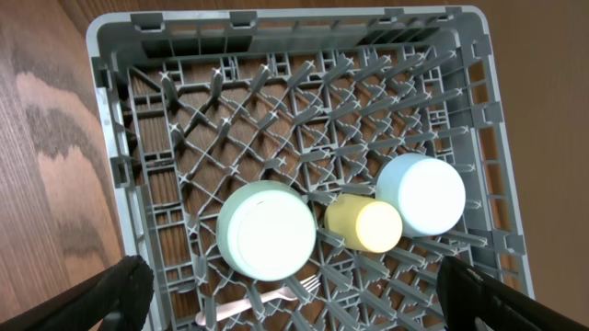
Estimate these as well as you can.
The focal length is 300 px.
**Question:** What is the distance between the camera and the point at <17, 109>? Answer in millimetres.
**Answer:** Approximately 344mm

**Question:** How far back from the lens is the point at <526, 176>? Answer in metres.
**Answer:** Approximately 0.474m

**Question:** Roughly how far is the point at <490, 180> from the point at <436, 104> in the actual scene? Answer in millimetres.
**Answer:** Approximately 146mm

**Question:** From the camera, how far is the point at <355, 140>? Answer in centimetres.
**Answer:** Approximately 44.8cm

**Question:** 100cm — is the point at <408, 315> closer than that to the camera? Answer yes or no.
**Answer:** Yes

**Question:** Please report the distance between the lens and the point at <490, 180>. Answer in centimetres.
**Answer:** Approximately 45.4cm

